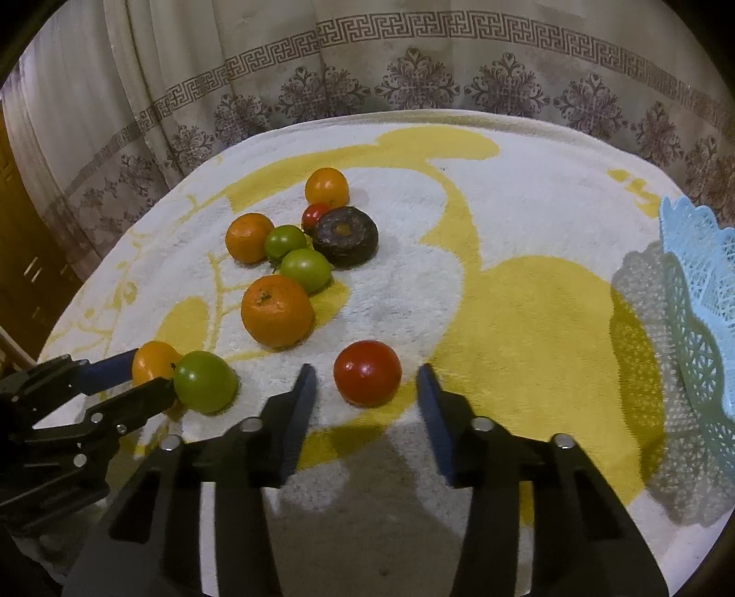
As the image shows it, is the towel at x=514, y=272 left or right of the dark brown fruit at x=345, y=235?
Right
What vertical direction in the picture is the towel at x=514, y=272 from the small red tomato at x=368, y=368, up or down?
Up
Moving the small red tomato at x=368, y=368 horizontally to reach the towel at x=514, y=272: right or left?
Right
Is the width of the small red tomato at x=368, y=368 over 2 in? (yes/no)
No
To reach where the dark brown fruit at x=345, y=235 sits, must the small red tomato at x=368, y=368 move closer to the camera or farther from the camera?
Farther
